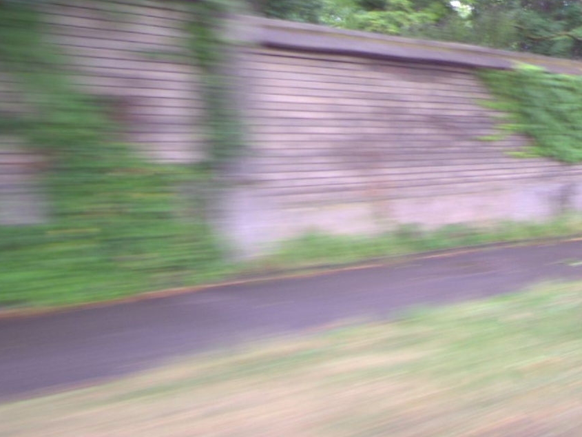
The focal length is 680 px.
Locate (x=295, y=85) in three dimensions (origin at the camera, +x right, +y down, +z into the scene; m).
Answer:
(0.06, -1.34, 7.19)

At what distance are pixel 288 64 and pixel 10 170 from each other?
111 inches

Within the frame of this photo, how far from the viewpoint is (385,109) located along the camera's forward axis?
7.91 meters

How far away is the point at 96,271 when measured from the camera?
19.1 ft

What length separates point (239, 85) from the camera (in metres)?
6.57

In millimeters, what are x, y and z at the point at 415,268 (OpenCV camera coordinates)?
(1331, 514, 7216)

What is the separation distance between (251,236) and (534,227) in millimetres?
4753

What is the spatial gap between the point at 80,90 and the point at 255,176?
1.69 m

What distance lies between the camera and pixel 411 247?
7913mm

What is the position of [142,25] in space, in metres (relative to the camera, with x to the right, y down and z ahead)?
(-1.30, -1.66, 6.23)

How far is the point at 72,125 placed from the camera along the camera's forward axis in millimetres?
5895

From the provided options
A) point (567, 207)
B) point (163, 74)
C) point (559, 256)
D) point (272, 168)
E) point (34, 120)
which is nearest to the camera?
point (34, 120)

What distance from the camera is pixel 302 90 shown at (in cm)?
725

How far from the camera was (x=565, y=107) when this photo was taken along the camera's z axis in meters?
9.84

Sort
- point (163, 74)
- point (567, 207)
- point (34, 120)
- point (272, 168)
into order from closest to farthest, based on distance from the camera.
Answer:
point (34, 120) → point (163, 74) → point (272, 168) → point (567, 207)

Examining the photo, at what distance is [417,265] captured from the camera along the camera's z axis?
7.36 meters

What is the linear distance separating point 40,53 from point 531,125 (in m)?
6.59

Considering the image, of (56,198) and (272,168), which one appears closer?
(56,198)

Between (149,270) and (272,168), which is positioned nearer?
(149,270)

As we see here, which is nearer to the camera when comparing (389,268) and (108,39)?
(108,39)

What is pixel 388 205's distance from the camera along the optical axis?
800cm

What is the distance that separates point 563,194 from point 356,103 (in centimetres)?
432

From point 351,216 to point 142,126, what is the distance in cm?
257
